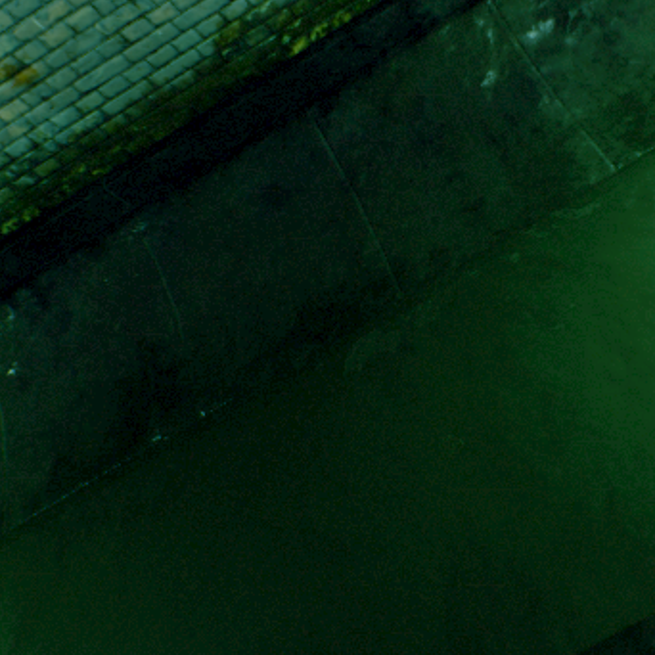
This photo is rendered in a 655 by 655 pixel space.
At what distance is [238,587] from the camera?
3.13m

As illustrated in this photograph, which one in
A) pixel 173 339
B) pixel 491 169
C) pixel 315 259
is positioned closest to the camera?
pixel 491 169

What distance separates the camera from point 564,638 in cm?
233

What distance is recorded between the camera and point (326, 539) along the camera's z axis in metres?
2.99

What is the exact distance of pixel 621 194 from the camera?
2.84 meters

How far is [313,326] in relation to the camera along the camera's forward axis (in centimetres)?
335

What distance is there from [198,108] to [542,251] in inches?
85.3

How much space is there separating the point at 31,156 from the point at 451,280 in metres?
2.45

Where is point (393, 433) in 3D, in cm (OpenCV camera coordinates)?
(34, 48, 301)

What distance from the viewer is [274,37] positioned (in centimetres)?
336

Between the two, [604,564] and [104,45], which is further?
[104,45]

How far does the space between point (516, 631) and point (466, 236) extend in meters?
1.72

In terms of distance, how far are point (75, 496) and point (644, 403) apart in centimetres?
299

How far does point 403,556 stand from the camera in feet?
9.08

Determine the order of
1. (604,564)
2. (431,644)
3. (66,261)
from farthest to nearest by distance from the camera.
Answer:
1. (66,261)
2. (431,644)
3. (604,564)

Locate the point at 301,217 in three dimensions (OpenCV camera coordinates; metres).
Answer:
(-0.13, -0.66, 3.59)

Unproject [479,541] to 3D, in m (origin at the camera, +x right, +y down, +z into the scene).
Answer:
(0.65, 0.86, 2.62)

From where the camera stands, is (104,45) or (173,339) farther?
(173,339)

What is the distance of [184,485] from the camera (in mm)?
3537

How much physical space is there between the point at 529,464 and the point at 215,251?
7.12 ft

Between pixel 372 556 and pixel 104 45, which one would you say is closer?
pixel 372 556

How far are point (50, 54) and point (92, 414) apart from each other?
197 centimetres

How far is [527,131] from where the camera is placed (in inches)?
121
